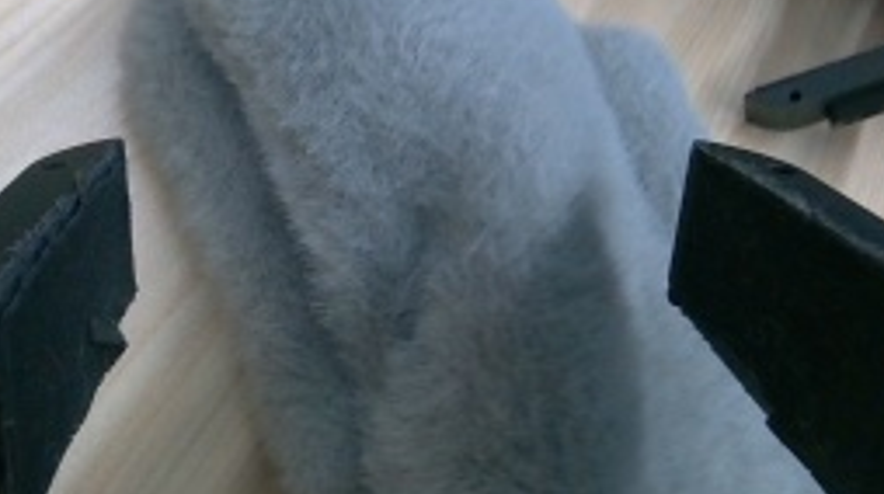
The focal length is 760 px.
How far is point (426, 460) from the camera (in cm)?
11.5
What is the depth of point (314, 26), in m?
0.145
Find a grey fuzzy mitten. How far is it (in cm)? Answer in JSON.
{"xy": [412, 144], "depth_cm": 12.9}
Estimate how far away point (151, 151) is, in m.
0.177
